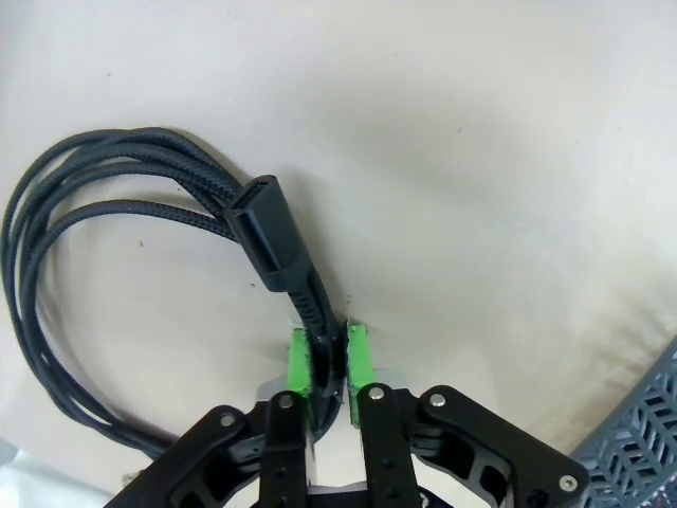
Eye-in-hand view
Need depth of the chunky black plug @ <270, 233> from the camera. Answer: 107 millimeters
Tell me the distance from the viewpoint to the point at <477, 409>. Answer: 96 millimeters
Which is the closer of the two, the point at <547, 30> or the point at <497, 446>? Answer: the point at <497, 446>
ok so the point at <628, 474> and the point at <305, 171>, which one is further away from the camera in this shot Answer: the point at <628, 474>
How far do you reckon the chunky black plug @ <270, 233> is from the point at <547, 30>? Answer: 122 millimeters
Estimate the camera's range to the point at <577, 53>. Answer: 112 millimeters
How far does the camera sit from the point at <123, 245>? Answer: 131 millimeters
